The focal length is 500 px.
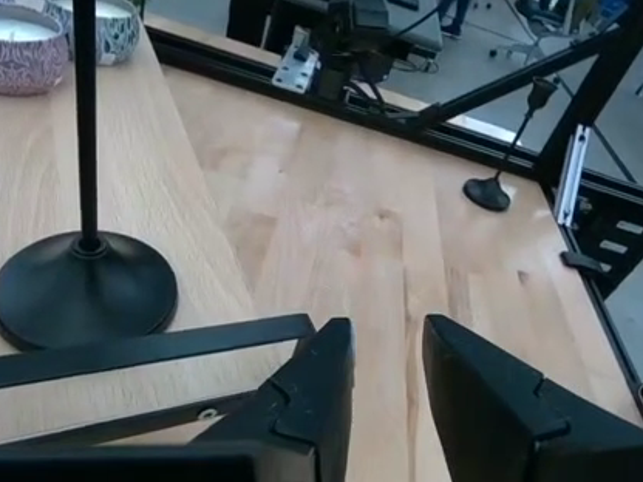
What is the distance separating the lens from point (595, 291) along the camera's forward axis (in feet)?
1.916

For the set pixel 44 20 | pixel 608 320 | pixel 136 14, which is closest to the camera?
pixel 44 20

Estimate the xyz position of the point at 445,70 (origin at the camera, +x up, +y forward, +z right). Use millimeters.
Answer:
(1172, 3415, 855)

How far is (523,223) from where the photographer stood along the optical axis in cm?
66.1

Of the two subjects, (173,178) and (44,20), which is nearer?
(173,178)

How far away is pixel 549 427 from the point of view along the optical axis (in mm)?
59

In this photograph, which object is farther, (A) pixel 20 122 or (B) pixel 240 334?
(A) pixel 20 122

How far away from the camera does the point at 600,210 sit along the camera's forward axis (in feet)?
2.600

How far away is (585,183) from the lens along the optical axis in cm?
78.0

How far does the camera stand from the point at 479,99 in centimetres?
71.3

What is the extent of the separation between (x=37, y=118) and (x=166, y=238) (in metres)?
0.122

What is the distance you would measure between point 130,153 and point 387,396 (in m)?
0.256

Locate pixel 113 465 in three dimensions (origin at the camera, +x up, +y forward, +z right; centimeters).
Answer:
(-1.6, 3.6, -1.5)

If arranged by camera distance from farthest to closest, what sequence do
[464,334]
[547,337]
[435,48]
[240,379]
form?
1. [435,48]
2. [547,337]
3. [240,379]
4. [464,334]

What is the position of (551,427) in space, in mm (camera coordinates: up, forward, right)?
(-22, 59, 28)

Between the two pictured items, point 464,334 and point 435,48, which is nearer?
point 464,334

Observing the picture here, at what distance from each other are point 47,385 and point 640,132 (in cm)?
481.0

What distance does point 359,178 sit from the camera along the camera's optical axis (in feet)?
2.078

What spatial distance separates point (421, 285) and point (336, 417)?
1.466 ft

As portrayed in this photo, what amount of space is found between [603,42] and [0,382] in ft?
2.466

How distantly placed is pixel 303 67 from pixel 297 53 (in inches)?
1.67

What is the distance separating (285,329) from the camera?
0.178 m

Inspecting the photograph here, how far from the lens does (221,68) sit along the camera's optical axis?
28.91 inches
